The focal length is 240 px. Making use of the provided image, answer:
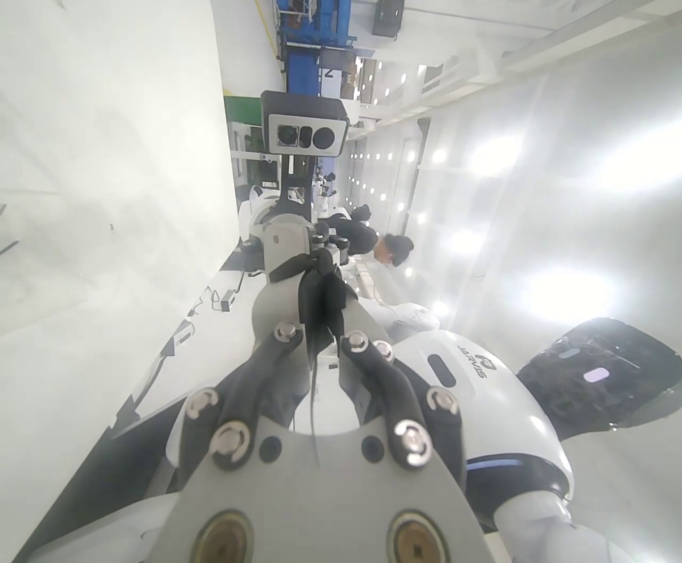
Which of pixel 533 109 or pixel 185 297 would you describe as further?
pixel 533 109

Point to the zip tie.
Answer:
(315, 373)

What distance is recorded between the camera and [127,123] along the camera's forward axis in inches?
12.31

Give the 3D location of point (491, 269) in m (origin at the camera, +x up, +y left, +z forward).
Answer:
(0.190, -3.024, 4.396)

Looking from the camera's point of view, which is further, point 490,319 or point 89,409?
point 490,319

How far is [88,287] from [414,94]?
7181 millimetres

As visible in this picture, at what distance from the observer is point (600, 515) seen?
2766 mm

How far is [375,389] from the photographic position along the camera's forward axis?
0.253 ft

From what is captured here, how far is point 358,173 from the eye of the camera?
22.846ft

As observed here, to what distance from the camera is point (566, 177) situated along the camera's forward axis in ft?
11.168

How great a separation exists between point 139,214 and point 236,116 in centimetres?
223.6

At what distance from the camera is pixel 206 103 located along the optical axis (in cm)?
54.0

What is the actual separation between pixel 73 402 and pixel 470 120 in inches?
249.01

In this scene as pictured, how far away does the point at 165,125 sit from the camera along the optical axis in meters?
0.393

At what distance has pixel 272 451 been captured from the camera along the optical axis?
2.35 inches

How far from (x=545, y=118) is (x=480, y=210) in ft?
4.971

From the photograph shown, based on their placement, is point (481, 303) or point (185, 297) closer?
point (185, 297)

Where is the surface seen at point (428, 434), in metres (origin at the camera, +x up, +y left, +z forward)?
(-0.039, -0.025, 0.060)
